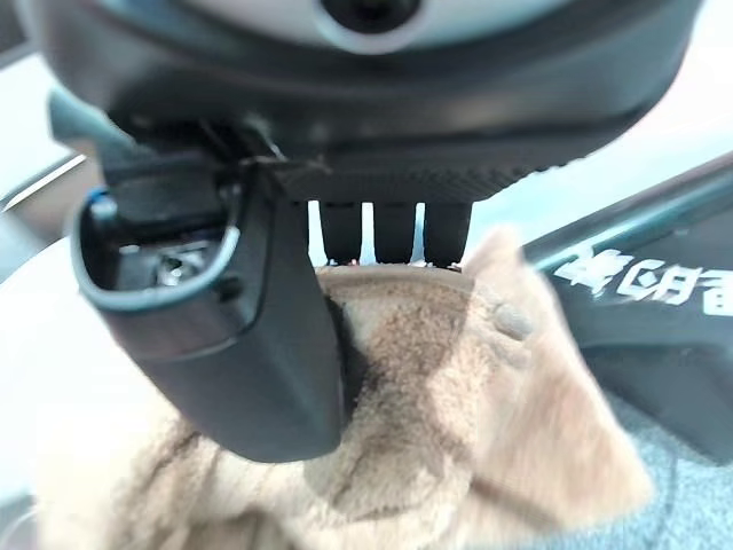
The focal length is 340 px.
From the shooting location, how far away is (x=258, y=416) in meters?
0.08

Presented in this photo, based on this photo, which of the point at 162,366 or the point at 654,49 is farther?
the point at 162,366

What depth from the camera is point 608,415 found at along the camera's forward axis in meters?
0.10

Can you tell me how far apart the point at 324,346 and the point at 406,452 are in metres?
0.04

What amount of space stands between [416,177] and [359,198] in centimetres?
1.7

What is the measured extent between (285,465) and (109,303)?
2.50 inches

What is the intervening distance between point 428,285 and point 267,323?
0.05 meters

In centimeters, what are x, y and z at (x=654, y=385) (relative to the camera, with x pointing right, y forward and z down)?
(13.5, 15.8, 4.6)

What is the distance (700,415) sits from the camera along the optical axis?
0.479 feet

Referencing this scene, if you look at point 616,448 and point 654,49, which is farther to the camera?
point 616,448

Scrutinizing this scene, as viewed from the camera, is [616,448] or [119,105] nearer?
[119,105]

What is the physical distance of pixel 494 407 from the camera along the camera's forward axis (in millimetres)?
98

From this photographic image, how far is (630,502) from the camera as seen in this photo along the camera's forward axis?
98 mm

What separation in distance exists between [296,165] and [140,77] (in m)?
0.03

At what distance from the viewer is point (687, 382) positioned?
0.15 meters

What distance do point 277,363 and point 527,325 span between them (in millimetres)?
77

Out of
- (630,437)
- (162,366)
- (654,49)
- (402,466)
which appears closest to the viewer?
(654,49)

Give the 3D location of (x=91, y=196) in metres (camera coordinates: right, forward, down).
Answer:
(-0.047, 0.060, -0.016)

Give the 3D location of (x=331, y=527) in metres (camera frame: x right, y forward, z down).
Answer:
(-0.008, 0.096, 0.067)

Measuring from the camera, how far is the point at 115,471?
96mm

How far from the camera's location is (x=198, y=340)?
2.44 inches

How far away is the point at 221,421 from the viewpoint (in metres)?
0.08

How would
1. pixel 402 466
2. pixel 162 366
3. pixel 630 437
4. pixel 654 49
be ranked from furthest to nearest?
pixel 630 437, pixel 402 466, pixel 162 366, pixel 654 49
